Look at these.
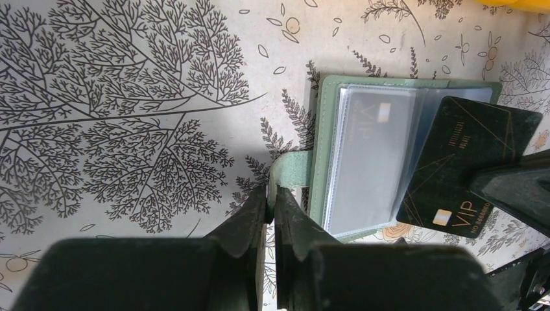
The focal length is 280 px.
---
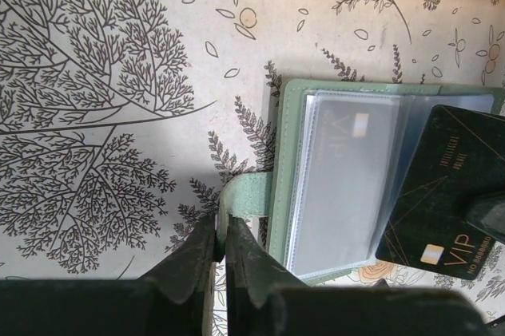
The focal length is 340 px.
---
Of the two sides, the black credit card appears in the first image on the right.
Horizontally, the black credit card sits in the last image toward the right.
